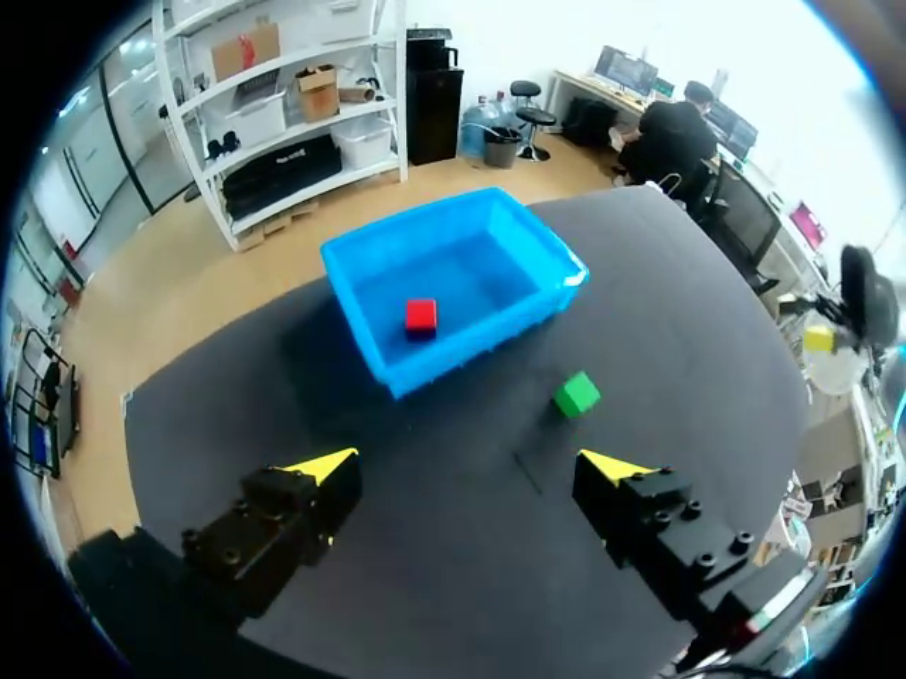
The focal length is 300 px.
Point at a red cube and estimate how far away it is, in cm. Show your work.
Pixel: (419, 310)
Endpoints: (421, 300), (421, 338)
Apparent size = 338 − 300 = 38 px
Physical size ≈ 3.7 cm
Distance = focal length × physical size ÷ apparent size = 300 × 3.7 ÷ 38 = 29.2 cm
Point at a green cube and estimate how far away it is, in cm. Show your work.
Pixel: (576, 395)
Endpoints: (560, 410), (592, 383)
Apparent size = √((592 − 560)² + (410 − 383)²) = 42 px
Physical size ≈ 4.0 cm
Distance = focal length × physical size ÷ apparent size = 300 × 4.0 ÷ 42 = 28.6 cm
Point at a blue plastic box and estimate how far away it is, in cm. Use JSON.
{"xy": [473, 251], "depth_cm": 36.8}
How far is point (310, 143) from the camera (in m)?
1.27
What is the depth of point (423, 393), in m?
0.28
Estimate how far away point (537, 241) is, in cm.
31.8
